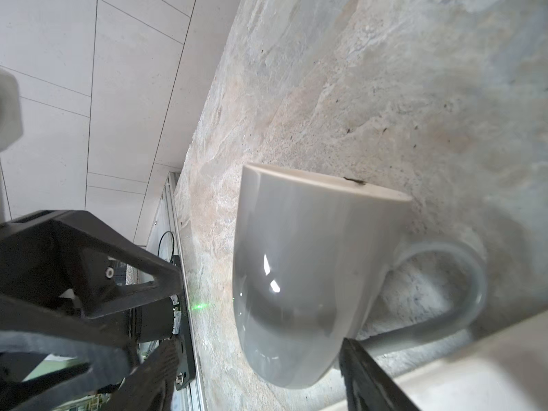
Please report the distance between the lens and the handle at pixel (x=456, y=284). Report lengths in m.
The camera is 0.110 m from the handle at pixel (x=456, y=284).
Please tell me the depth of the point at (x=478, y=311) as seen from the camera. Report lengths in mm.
102 mm.
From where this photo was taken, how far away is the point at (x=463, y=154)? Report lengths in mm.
About 116 mm.
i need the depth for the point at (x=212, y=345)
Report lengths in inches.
Roughly 11.2 in.
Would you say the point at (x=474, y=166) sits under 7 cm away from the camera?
no
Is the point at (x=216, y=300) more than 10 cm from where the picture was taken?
yes
